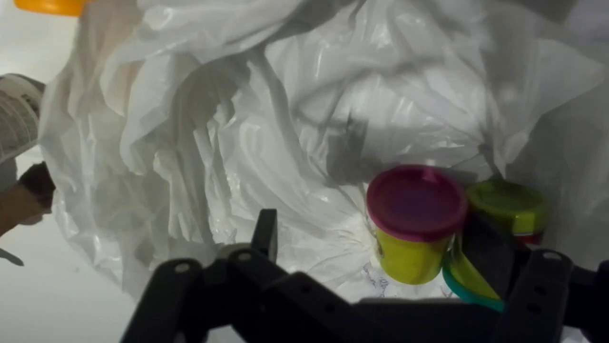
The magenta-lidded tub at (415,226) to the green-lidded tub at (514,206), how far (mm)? 51 mm
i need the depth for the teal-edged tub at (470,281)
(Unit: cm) 18.7 cm
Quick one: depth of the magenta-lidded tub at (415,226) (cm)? 17.5 cm
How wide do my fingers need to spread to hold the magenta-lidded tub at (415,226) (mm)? 47 mm
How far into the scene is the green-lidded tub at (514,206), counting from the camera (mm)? 176 mm
